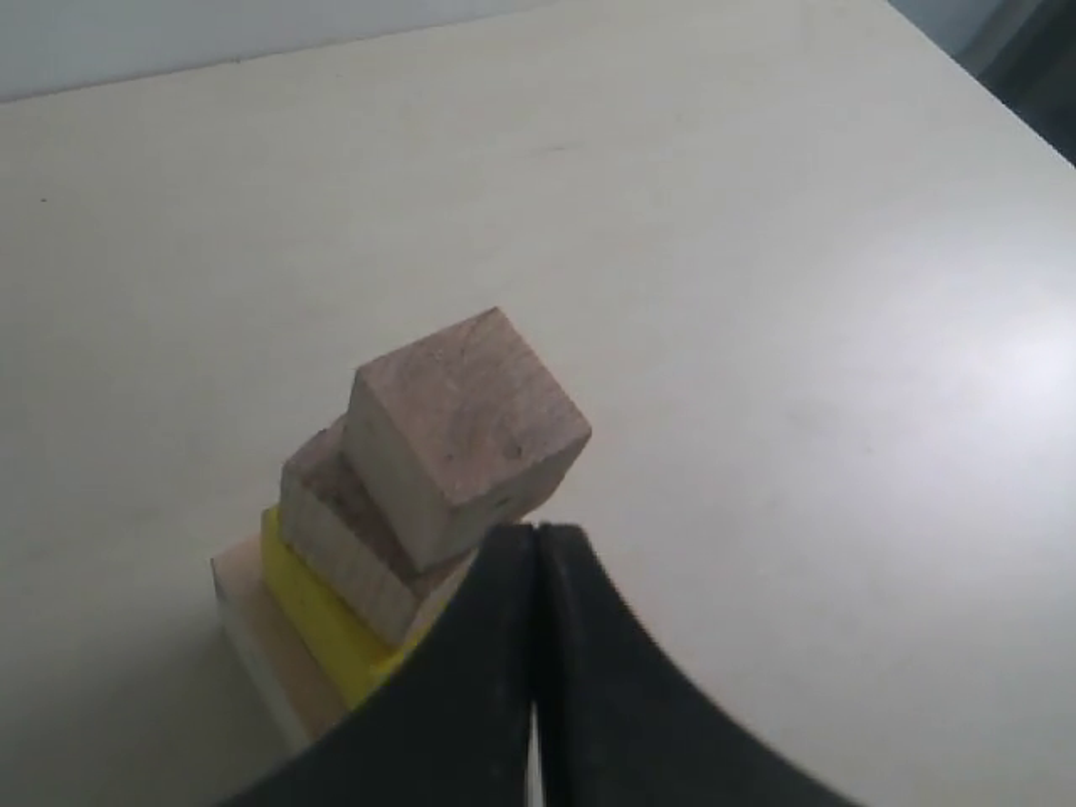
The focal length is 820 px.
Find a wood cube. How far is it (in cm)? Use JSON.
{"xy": [464, 432], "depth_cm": 17.6}
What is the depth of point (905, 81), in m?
0.759
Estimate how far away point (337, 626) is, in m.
0.237
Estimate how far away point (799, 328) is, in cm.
55.0
